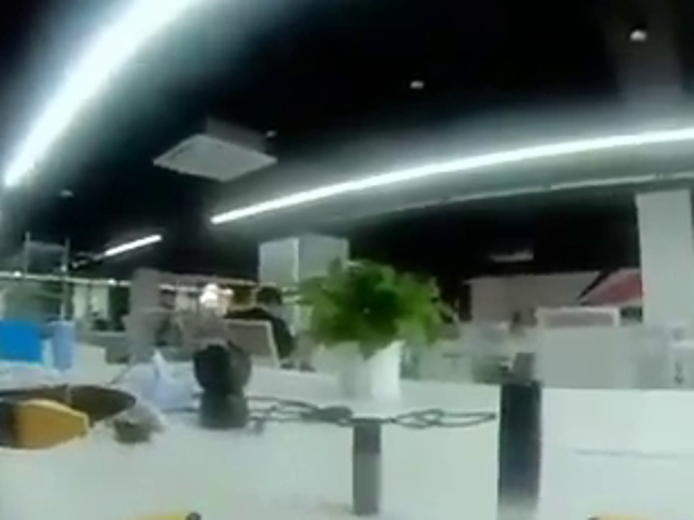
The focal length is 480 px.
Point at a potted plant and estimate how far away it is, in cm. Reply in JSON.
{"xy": [371, 308], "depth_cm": 102.1}
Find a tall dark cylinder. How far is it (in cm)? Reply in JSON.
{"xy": [521, 399], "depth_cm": 31.5}
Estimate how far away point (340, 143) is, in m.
4.014
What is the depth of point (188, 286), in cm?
484.1
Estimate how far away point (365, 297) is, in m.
1.025
